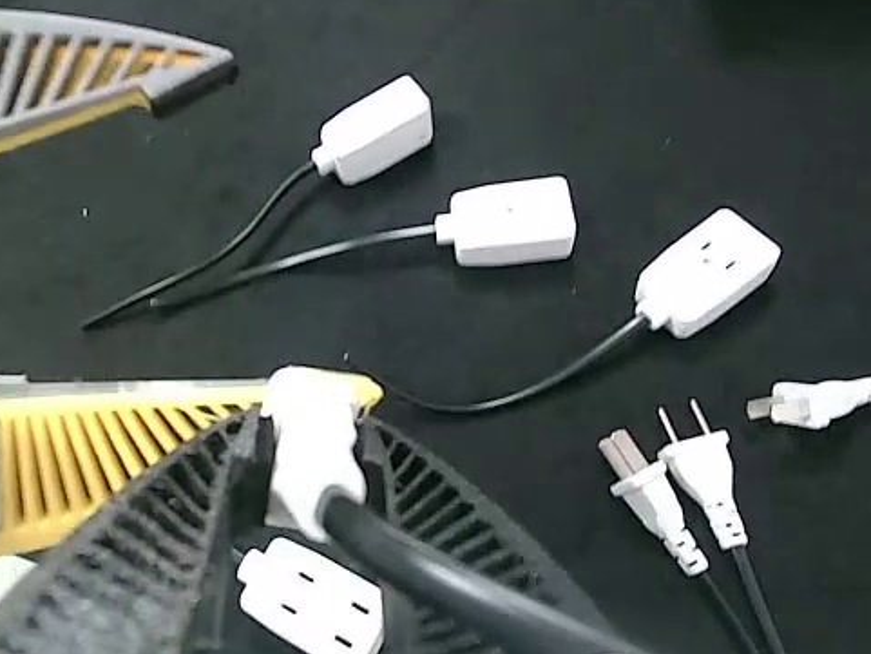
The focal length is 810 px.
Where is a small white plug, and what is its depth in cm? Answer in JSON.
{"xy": [801, 404], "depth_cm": 28.5}
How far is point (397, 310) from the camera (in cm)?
33.4
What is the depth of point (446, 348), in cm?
32.5
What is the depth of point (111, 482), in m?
0.115
